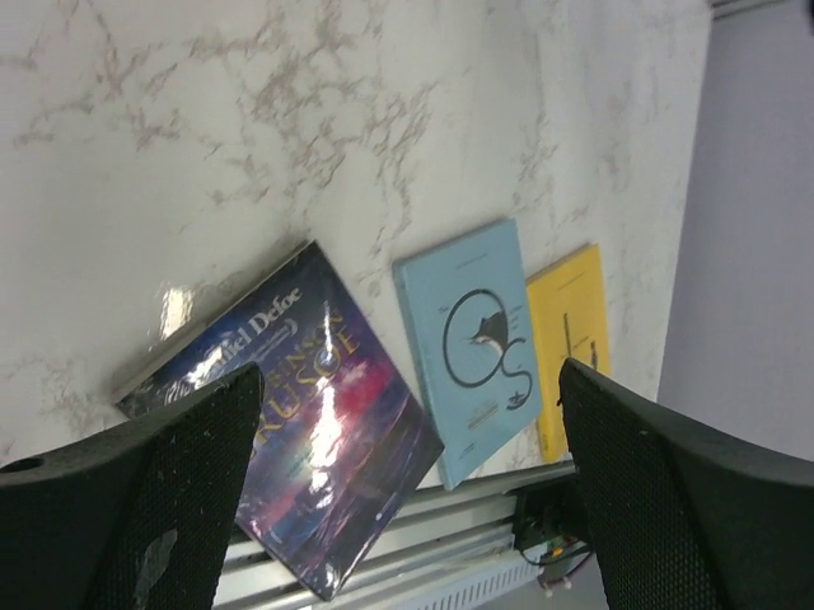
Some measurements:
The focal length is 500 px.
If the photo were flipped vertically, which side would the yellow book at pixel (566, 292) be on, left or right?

right

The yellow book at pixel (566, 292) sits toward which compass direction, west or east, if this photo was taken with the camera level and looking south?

west

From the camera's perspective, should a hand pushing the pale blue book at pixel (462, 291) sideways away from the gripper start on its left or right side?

left

